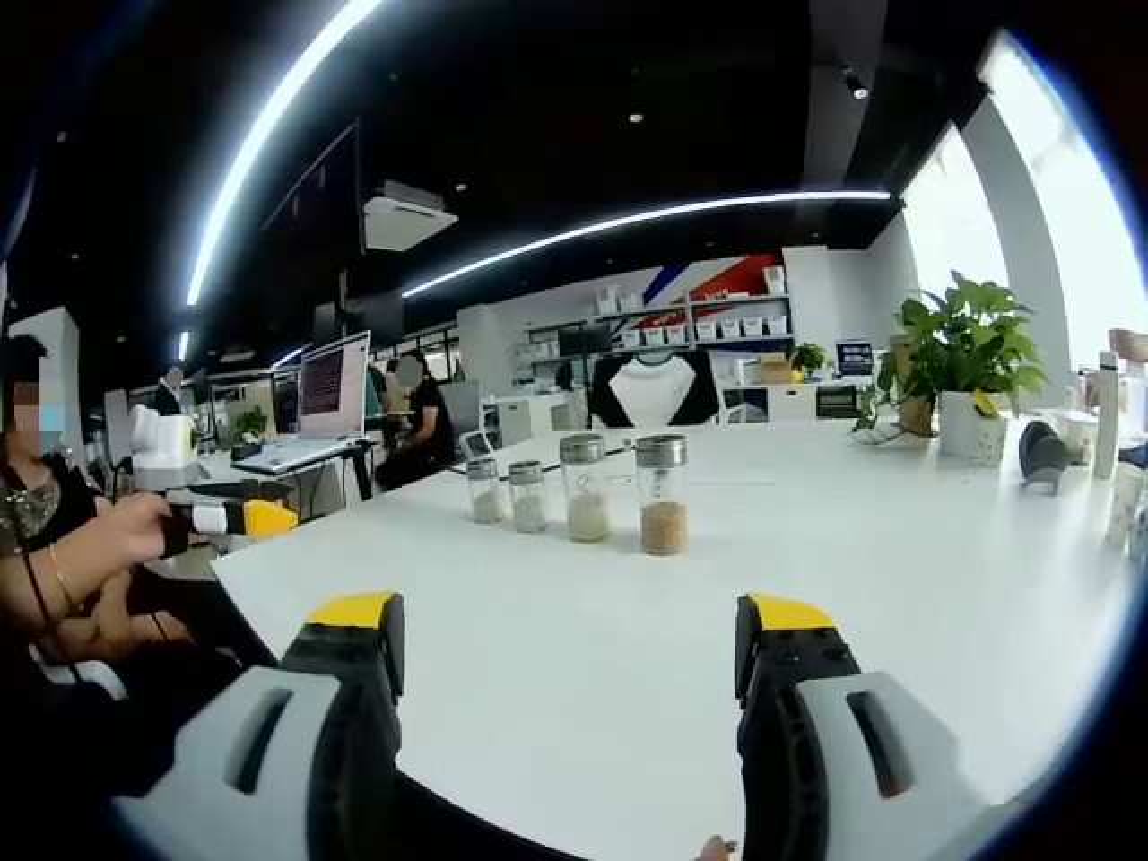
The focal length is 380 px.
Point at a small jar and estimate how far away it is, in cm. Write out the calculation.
Pixel: (659, 452)
Edges: (641, 495), (684, 494)
Apparent size = √((684 − 641)² + (495 − 494)²) = 43 px
Actual size ≈ 4.5 cm
Distance = focal length × actual size / apparent size = 380 × 4.5 / 43 = 39.8 cm
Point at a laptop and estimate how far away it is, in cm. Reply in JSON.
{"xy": [332, 375], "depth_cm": 80.2}
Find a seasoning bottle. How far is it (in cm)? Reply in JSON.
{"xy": [528, 494], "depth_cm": 47.8}
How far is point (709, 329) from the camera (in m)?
4.675
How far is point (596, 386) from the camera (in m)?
1.415
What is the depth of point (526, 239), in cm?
414.2
